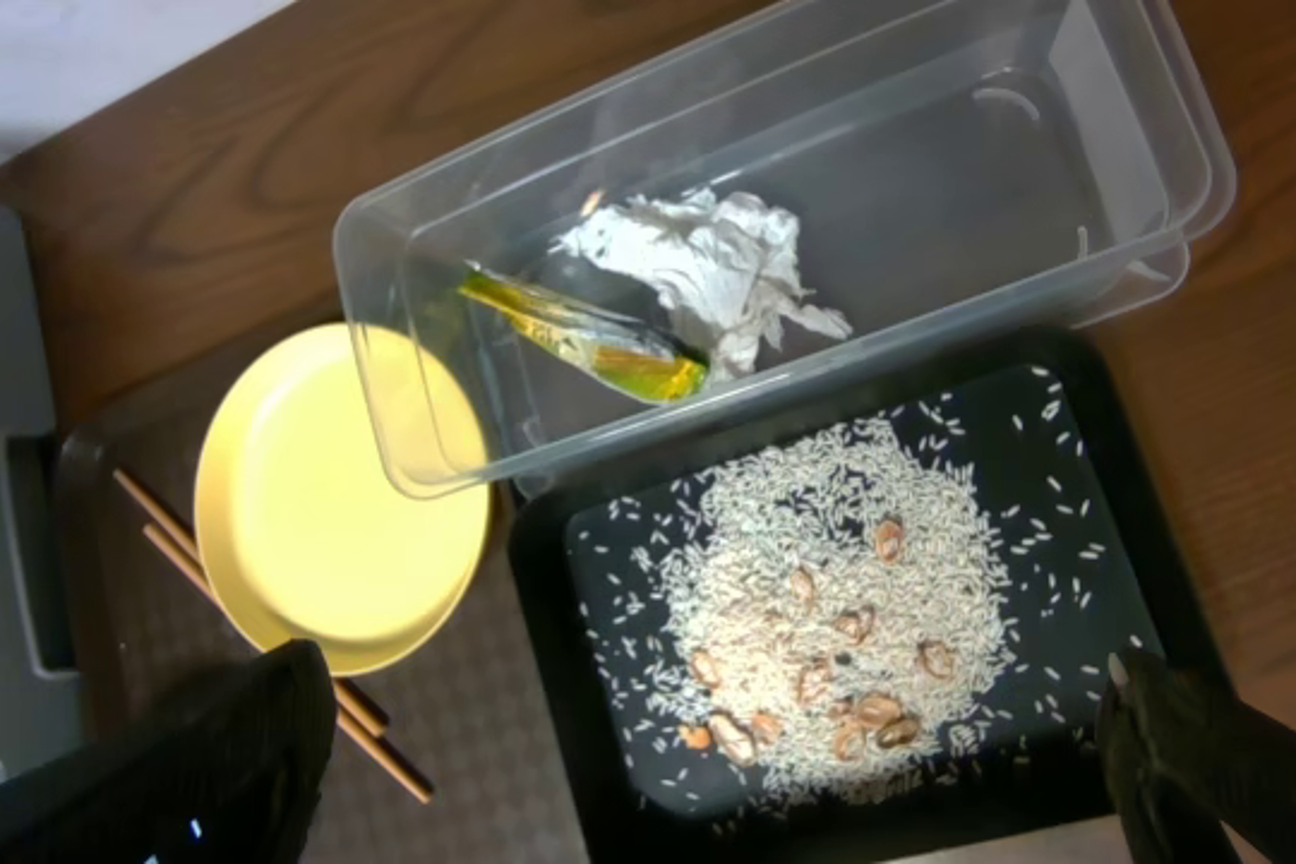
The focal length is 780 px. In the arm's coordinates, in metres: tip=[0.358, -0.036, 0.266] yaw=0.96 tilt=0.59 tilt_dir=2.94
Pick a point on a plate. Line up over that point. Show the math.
Plate: at (342, 560)
Going straight down, the gripper lands at: (864, 568)
Error right in the picture ≈ -0.282 m
Error up in the picture ≈ -0.001 m
Picture right, in the arm's axes = (cos(yaw), sin(yaw)) = (cos(0.96), sin(0.96)) = (0.574, 0.819)
Picture up, in the arm's axes = (-sin(yaw), cos(yaw)) = (-0.819, 0.574)
Move = error right × picture right + error up × picture up = -0.282 × (0.574, 0.819) + (-0.001) × (-0.819, 0.574) = (-0.161, -0.232) m
Goal = tip + move = (0.358, -0.036) + (-0.161, -0.232) = (0.197, -0.268) m
Length of the move = √((-0.161)² + (-0.232)²) = 0.282 m
Lined up before the move (within 0.02 m)? 0.282 ≥ 0.02, so no
